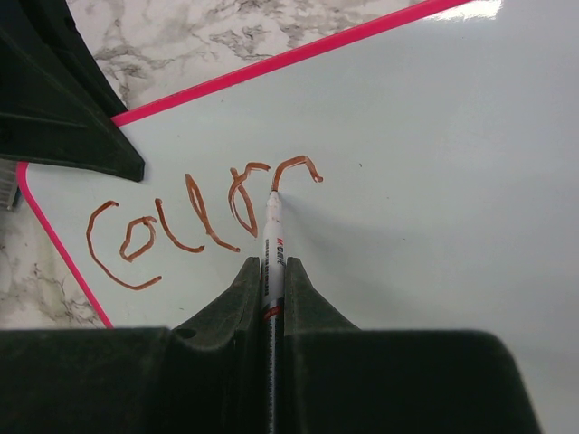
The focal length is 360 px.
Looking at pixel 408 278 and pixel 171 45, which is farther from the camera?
pixel 171 45

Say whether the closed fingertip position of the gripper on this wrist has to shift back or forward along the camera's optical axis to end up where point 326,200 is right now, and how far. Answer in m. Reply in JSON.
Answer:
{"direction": "forward", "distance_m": 0.028}

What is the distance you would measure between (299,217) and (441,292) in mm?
84

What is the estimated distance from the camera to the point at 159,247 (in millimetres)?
212

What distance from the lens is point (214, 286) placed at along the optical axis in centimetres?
21.7

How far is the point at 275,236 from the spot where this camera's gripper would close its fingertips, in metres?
0.012

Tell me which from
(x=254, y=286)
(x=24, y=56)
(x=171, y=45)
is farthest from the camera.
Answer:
(x=171, y=45)

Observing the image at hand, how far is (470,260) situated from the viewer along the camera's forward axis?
17.5 cm

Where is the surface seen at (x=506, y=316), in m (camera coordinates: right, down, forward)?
(0.112, 0.051, 0.184)

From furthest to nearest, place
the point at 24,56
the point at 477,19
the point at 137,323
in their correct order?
the point at 137,323
the point at 24,56
the point at 477,19

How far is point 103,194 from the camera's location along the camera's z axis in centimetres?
20.4

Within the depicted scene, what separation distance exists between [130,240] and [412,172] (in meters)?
0.166

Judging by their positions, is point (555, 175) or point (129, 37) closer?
point (555, 175)

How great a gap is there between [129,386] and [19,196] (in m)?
0.556

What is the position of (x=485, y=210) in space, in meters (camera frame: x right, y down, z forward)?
(0.089, -0.004, 0.163)

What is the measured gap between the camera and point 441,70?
0.470 ft

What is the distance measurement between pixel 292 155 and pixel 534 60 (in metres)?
0.104

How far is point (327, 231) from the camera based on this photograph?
0.185 meters

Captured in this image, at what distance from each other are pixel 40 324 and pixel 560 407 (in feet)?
1.666

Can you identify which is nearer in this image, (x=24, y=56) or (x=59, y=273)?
(x=24, y=56)

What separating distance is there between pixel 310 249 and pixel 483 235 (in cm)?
8.5

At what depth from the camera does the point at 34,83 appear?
0.531 ft

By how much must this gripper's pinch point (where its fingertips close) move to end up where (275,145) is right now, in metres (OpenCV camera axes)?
(-0.002, -0.055, 0.022)

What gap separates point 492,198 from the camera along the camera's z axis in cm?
16.0

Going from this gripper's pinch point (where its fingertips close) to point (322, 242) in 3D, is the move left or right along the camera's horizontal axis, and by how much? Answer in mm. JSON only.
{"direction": "right", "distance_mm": 22}

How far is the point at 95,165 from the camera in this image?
18.6 centimetres

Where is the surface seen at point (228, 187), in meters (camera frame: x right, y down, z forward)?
(-0.033, -0.016, 0.186)
